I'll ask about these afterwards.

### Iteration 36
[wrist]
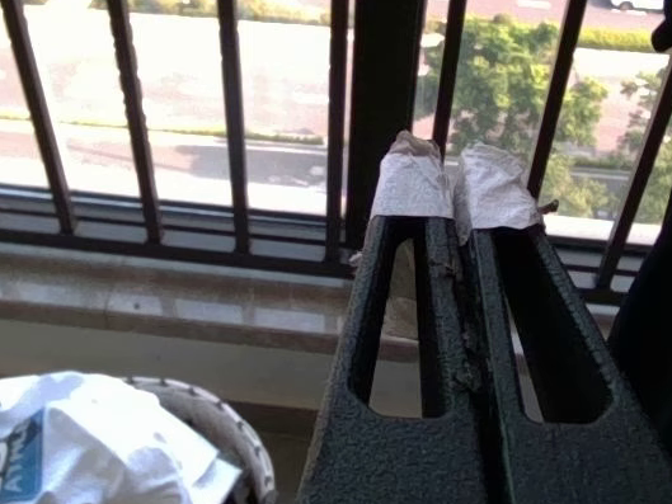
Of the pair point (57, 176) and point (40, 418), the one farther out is point (57, 176).
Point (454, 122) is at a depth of 102.0 centimetres.
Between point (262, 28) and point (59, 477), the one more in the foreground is point (59, 477).

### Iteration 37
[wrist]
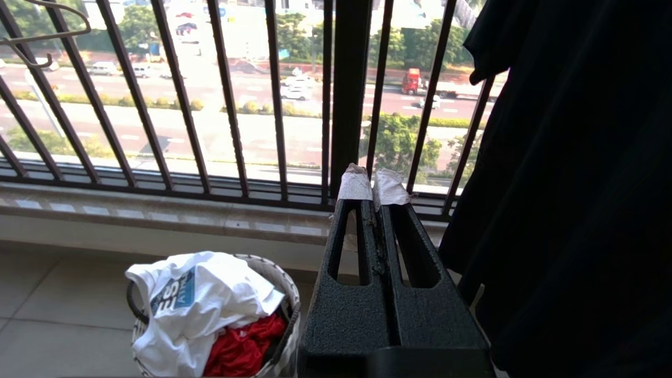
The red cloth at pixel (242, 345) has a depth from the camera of 75.7 centimetres.
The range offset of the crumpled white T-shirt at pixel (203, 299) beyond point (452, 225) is 12.6 centimetres.
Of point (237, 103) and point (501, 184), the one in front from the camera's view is point (501, 184).

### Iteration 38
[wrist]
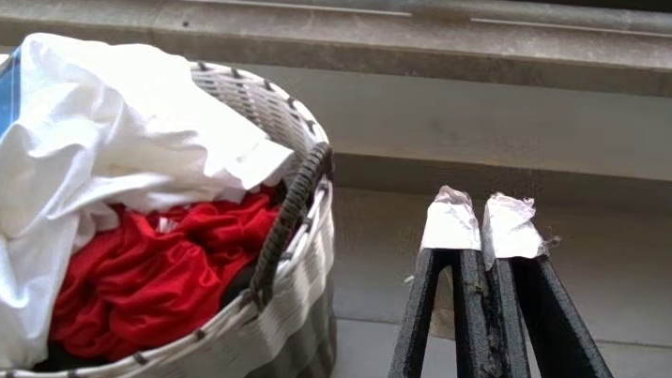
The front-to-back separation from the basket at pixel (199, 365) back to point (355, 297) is 38.7 centimetres.

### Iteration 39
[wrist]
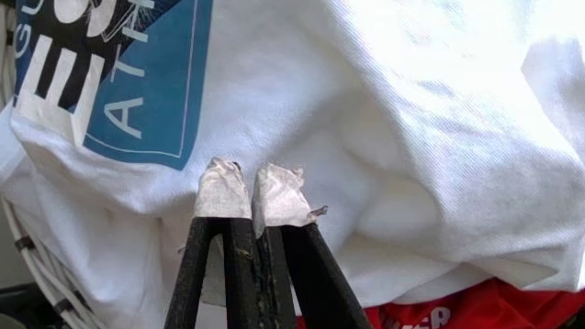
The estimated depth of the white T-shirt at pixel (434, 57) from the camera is 18.2 centimetres.
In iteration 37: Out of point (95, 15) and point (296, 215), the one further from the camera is point (296, 215).
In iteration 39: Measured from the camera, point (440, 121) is 18.2 centimetres away.
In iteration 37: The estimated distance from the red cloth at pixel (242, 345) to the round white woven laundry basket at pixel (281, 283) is 19.4 centimetres.
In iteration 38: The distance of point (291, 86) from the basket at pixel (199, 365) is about 47.6 centimetres.
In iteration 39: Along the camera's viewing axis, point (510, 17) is 19.3 centimetres out.
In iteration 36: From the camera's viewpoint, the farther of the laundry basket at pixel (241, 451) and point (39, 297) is point (39, 297).
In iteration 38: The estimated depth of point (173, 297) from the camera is 45.9 centimetres.
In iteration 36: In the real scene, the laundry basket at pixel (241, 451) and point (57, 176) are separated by 44.9 centimetres, point to point.
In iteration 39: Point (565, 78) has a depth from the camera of 19.9 centimetres.
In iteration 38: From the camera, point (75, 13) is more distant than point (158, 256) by 39.6 centimetres.
